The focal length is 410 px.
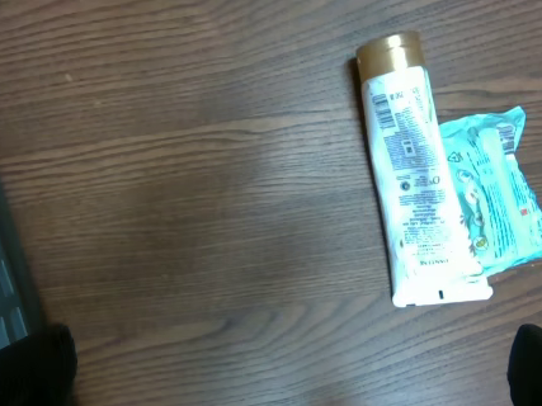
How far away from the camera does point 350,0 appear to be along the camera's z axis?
1.080 ft

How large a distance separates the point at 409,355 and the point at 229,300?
0.164 metres

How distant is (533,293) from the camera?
0.348 metres

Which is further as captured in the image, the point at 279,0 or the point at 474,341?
the point at 474,341

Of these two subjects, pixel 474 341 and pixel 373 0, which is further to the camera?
pixel 474 341

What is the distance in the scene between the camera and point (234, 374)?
14.03 inches

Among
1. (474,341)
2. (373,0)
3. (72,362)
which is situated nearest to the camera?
(72,362)

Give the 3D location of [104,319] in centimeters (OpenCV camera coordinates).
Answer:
(-14.0, 9.8, 35.3)

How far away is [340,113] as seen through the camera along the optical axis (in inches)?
13.26

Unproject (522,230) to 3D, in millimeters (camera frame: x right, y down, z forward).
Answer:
(196, 21, 312)

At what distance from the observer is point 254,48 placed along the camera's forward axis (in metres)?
0.333

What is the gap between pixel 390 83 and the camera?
0.957 ft

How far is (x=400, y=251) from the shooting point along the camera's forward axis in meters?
0.326

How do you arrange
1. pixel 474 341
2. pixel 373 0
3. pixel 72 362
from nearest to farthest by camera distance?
1. pixel 72 362
2. pixel 373 0
3. pixel 474 341

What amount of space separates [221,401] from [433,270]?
21.2 centimetres

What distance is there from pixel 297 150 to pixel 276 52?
0.265 feet

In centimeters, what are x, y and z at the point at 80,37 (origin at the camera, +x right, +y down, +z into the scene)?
(-15.2, -13.3, 33.4)

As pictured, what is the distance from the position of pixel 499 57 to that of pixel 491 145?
81 millimetres

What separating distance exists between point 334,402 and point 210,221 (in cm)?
19.2

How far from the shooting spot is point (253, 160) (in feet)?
1.117

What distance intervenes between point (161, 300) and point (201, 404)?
0.322ft

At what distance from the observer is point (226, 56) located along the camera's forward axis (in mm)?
334

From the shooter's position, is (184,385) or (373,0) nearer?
(373,0)
